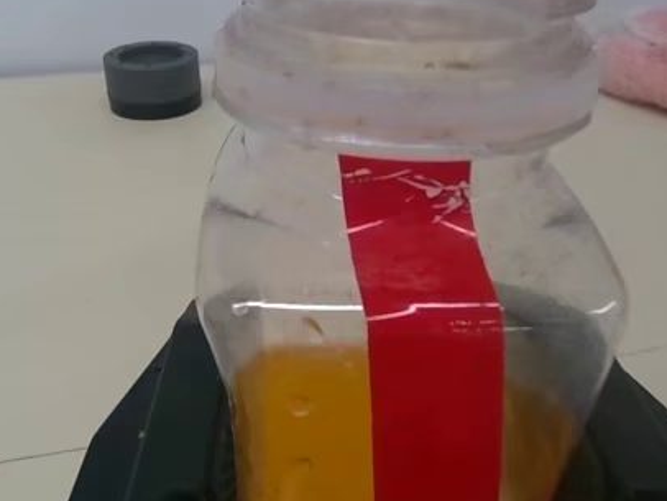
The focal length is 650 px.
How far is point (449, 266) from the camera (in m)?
0.062
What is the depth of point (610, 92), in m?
0.460
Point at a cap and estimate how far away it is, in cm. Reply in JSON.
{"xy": [150, 76], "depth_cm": 41.1}
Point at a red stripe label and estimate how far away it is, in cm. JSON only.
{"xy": [427, 291], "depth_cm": 6.0}
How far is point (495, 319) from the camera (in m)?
0.058
